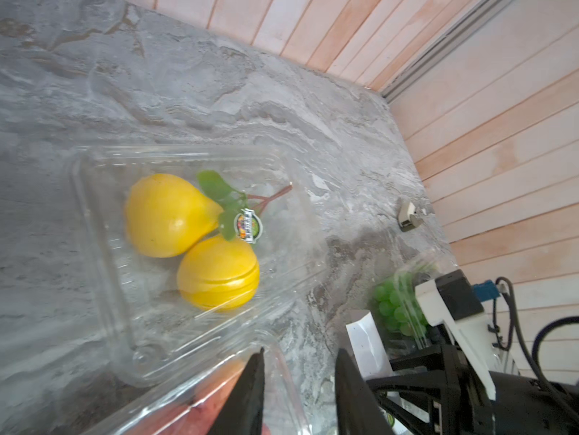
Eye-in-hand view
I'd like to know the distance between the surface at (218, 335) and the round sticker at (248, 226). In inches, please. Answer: 3.9 inches.
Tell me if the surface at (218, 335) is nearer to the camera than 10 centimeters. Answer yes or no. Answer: No.
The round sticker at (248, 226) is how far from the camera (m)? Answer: 0.177 meters.
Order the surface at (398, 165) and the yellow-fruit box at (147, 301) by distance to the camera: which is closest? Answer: The yellow-fruit box at (147, 301).
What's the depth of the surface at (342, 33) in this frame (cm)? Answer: 47.2 centimeters.
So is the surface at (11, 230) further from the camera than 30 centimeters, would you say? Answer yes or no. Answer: No.
